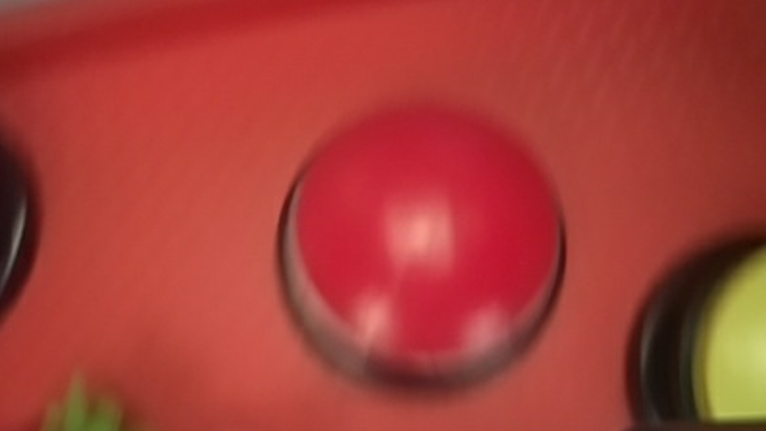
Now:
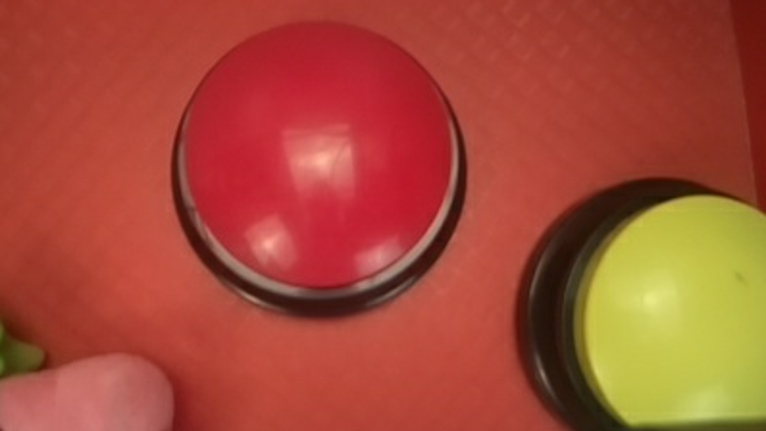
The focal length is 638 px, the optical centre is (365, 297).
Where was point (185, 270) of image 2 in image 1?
[292, 350]
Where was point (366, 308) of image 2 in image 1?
[475, 382]
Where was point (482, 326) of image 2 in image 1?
[592, 389]
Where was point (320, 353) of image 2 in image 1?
[430, 425]
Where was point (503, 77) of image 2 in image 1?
[590, 141]
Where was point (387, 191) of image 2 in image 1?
[497, 262]
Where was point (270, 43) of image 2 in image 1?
[371, 129]
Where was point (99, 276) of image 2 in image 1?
[209, 361]
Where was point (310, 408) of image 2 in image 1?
out of view
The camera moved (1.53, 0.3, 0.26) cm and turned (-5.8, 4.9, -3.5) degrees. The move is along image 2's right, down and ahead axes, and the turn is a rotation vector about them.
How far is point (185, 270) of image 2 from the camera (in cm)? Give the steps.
Match in image 1: (292, 350)
Lens distortion: small
With the camera's turn undone = (292, 350) rotated by (5.8, -4.9, 3.5) degrees = (235, 279)
Shift in x = 235 - 185 = 50 px
Pixels from centre = 235 - 365 = -130 px
Depth = (focal length * move right - pixels from centre * move ahead) / shift = (638 * 1.53 - (-130) * 0.26) / 50 = (976.14 - (-33.8)) / 50 = 1009.94 / 50 = 20.2 cm
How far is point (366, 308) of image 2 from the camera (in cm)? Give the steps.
Match in image 1: (475, 382)
Lens distortion: small
With the camera's turn undone = (475, 382) rotated by (5.8, -4.9, 3.5) degrees = (415, 321)
Shift in x = 415 - 366 = 49 px
Pixels from centre = 415 - 365 = 50 px
Depth = (focal length * move right - pixels from centre * move ahead) / shift = (638 * 1.53 - 50 * 0.26) / 49 = (976.14 - 13) / 49 = 963.14 / 49 = 19.7 cm
